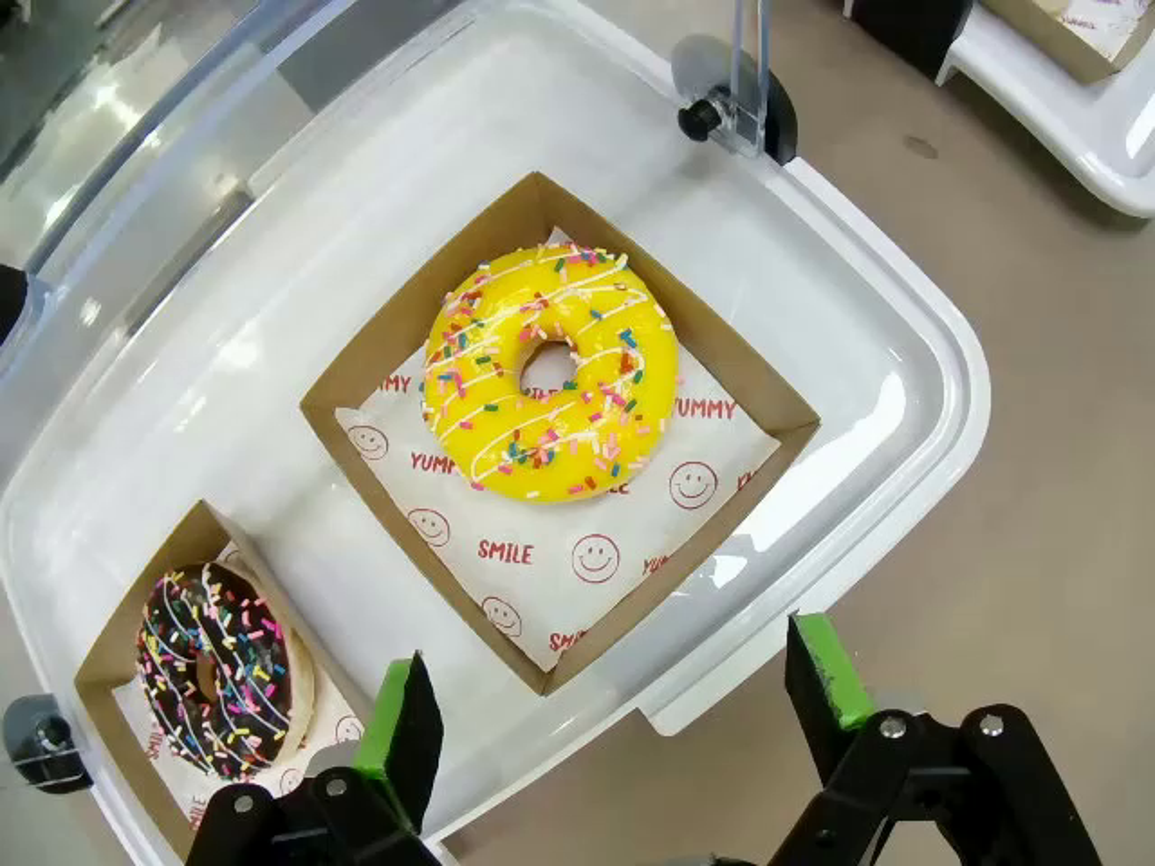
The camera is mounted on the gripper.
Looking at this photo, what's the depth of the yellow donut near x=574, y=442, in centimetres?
Close to 21.2 cm.
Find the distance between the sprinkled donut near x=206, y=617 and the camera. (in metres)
Close to 0.222 m.
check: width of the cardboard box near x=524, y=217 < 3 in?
no
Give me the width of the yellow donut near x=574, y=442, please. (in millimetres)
I'd say 87 mm.
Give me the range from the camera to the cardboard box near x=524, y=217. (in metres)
Looks like 0.242 m.
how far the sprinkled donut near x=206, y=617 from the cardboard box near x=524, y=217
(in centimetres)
roughly 20.0 cm
